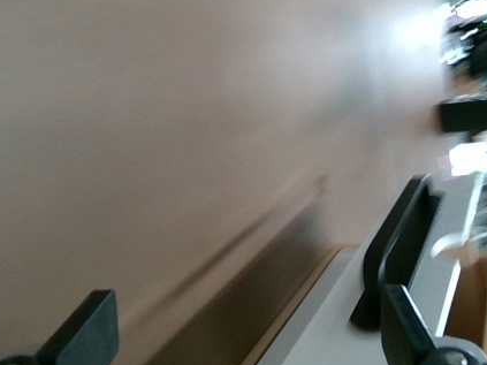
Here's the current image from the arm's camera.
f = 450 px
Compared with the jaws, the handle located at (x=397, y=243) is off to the right.
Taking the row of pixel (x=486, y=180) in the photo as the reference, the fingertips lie below it.
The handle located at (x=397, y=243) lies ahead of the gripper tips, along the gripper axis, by 228mm.
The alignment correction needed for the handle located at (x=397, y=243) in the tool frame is 115mm right and 61mm down.
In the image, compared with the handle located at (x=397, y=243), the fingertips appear lower.
